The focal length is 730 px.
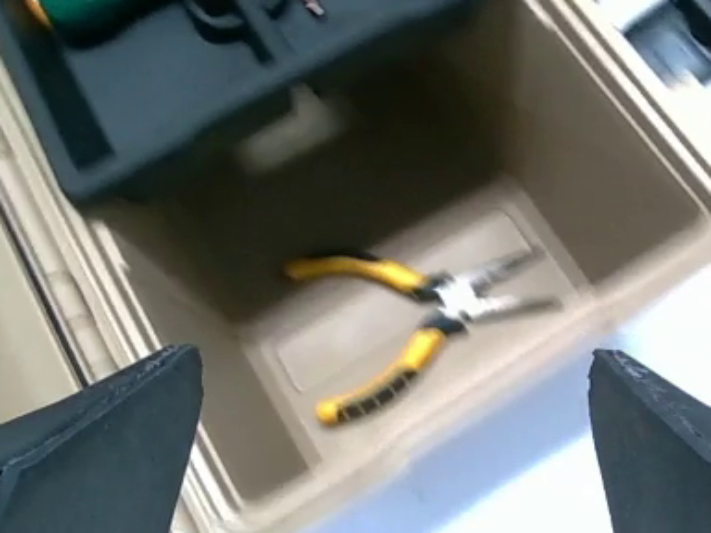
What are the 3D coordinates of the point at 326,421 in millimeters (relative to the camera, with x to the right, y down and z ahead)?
(-16, 88, 415)

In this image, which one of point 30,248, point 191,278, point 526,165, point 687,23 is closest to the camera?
point 30,248

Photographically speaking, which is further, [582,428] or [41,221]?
[582,428]

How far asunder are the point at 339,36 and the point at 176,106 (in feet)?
0.31

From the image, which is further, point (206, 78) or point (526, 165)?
point (526, 165)

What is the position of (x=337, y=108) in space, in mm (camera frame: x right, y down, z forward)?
(-11, -102, 476)

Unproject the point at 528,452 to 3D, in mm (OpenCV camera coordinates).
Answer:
(99, 106, 406)

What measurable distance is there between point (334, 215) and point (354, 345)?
8.3 centimetres

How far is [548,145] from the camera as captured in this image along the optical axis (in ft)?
1.20

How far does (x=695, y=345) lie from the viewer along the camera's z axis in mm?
413

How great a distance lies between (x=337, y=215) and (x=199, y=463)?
23.1 cm

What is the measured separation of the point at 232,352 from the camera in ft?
1.29

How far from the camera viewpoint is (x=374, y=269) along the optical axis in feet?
1.43

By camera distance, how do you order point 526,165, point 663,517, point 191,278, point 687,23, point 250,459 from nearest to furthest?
point 663,517 → point 250,459 → point 687,23 → point 191,278 → point 526,165

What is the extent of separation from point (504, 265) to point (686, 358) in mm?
120

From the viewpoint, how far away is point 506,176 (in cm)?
44.6

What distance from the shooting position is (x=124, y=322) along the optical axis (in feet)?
0.89

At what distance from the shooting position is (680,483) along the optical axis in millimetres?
93

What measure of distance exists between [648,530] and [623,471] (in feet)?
0.05

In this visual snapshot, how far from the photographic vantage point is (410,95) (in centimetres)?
47.2

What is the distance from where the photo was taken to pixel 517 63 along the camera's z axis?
1.129 feet

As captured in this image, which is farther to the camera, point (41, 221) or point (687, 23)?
point (687, 23)

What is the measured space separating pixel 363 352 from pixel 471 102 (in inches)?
6.28
